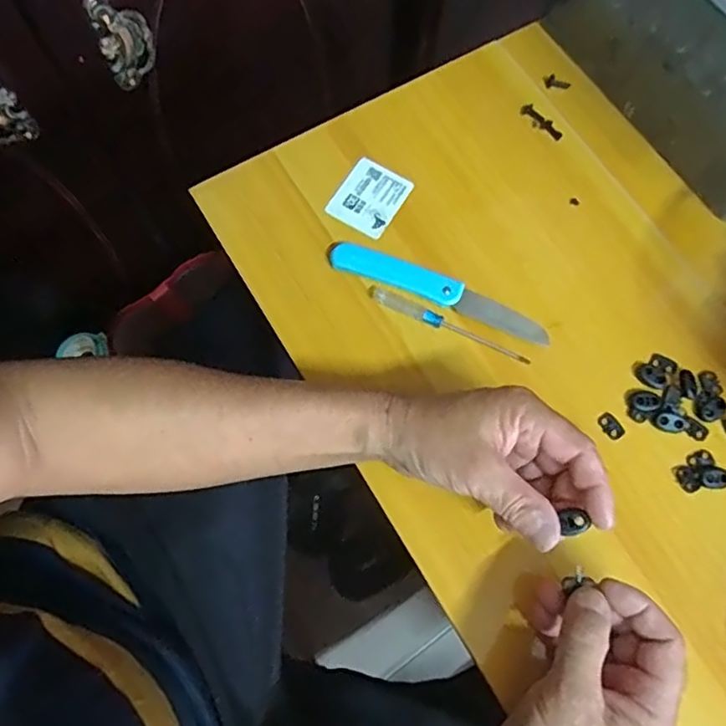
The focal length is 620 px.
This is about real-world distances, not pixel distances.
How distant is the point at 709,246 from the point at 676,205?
4.2 centimetres

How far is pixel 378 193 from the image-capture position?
0.49m

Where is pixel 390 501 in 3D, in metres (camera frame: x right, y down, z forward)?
(0.018, 0.093, 0.415)

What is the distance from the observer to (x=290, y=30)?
0.65 meters

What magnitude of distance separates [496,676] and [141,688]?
212 millimetres

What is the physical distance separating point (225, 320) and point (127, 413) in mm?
416

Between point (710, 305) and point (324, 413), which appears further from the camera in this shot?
point (710, 305)

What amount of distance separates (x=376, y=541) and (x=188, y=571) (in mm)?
438

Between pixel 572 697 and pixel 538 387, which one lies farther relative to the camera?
pixel 538 387

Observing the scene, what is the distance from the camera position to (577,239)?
1.577 feet

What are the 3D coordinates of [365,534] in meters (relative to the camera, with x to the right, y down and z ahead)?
(0.004, 0.242, 0.876)

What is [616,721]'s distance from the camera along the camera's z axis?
316 mm

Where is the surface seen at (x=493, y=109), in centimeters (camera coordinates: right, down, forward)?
(10.9, -21.1, 51.7)

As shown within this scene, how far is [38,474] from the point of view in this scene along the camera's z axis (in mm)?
352

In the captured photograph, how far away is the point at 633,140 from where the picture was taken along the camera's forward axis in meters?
0.51

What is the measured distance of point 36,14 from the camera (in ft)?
1.48

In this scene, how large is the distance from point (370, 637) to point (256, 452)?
599 mm

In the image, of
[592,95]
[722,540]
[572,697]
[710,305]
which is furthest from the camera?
[592,95]

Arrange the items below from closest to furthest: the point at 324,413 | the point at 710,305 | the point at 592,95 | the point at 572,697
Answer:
the point at 572,697
the point at 324,413
the point at 710,305
the point at 592,95

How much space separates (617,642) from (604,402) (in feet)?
0.52

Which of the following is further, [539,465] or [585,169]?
[585,169]

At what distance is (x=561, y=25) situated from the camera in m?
0.56

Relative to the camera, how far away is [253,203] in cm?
47.4
